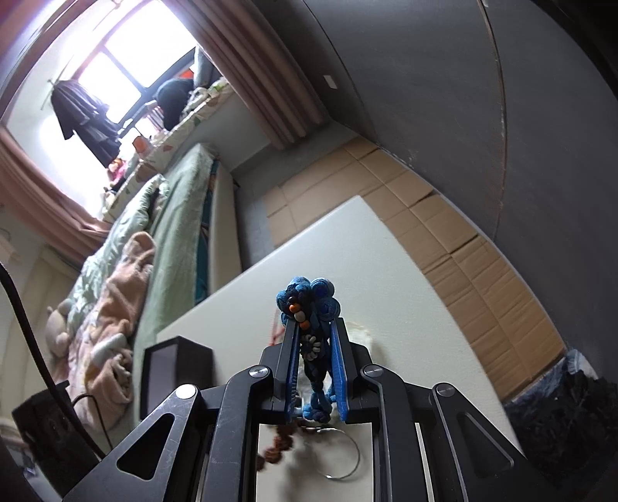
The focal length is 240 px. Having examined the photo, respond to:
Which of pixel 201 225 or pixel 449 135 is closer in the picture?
pixel 449 135

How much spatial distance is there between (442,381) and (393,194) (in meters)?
0.84

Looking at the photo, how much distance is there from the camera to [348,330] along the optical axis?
0.21 meters

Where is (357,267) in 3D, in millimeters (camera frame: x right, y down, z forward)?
(46, 1, 245)

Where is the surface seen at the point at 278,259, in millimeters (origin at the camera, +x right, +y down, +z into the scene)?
(-45, -8, 314)

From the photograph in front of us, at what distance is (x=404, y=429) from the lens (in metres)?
0.05

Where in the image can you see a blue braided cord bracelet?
[309, 297]

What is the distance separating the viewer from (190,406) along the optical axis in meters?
0.06

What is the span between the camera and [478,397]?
0.409 feet

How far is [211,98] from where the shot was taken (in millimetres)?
1188

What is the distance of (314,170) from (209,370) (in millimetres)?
1178

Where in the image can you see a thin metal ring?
(344, 460)

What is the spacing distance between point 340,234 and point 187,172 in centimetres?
102.7

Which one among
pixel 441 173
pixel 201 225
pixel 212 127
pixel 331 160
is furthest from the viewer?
pixel 212 127

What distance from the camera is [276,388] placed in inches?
2.91

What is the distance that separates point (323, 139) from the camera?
1.38 metres

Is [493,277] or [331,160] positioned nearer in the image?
[493,277]

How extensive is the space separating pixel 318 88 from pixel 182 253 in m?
1.33

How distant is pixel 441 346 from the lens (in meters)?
0.16
